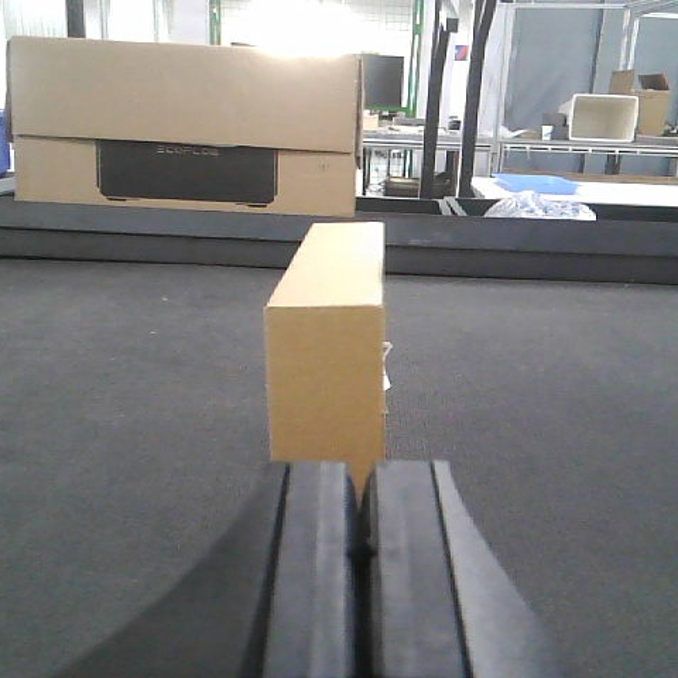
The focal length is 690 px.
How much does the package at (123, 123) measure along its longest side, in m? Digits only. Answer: 0.474
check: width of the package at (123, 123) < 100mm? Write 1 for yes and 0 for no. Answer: 0
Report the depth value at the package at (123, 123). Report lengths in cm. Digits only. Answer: 94.9
